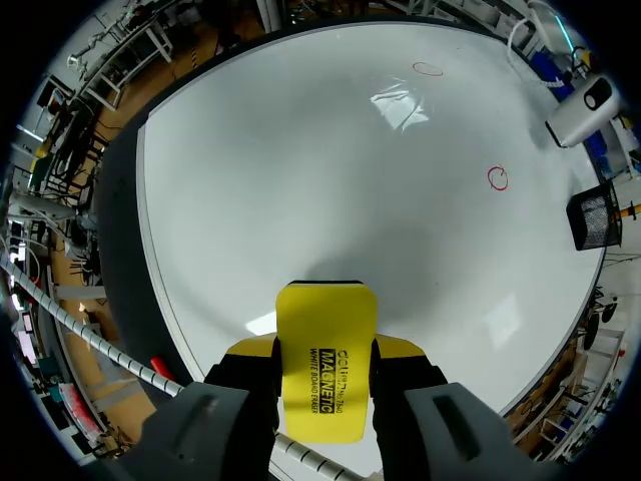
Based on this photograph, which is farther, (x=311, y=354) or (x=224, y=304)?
(x=224, y=304)

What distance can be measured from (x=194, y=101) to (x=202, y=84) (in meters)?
0.036

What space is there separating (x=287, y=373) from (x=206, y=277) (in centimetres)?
11.1

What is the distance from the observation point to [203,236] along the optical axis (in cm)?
15.9

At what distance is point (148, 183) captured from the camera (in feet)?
0.558

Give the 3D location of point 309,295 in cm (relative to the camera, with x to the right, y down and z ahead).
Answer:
(-0.7, 2.2, 9.3)

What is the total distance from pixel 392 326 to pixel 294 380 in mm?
87

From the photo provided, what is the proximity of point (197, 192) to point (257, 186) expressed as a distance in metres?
0.062

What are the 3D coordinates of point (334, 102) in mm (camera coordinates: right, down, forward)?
(8, -137, 169)

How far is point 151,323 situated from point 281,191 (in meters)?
0.195

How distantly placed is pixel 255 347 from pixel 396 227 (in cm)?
12.4

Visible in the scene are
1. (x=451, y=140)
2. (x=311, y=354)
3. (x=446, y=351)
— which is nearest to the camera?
(x=311, y=354)

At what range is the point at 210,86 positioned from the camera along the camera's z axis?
184 millimetres

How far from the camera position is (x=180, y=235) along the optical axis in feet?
0.526

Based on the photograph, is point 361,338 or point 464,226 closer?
point 361,338

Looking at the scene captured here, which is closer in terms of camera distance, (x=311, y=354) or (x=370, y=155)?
(x=311, y=354)

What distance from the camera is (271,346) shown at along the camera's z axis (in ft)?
0.275

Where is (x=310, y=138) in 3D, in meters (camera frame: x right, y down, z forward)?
(-0.013, -0.092, 0.165)

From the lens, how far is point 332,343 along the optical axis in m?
0.090

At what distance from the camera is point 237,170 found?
16.5 centimetres

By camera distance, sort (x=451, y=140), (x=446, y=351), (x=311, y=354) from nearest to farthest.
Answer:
(x=311, y=354) < (x=446, y=351) < (x=451, y=140)

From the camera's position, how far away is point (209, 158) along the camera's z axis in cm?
16.8

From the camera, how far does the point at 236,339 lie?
0.148m
